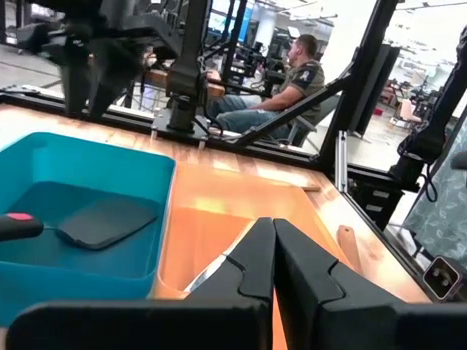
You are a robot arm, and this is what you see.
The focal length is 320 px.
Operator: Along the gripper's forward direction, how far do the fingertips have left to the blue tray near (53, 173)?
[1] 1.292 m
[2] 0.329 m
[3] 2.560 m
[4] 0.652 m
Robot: 2
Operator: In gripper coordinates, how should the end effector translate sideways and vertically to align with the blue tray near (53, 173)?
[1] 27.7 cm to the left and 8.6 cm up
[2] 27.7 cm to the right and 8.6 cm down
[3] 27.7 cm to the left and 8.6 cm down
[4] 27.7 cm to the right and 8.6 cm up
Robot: 3
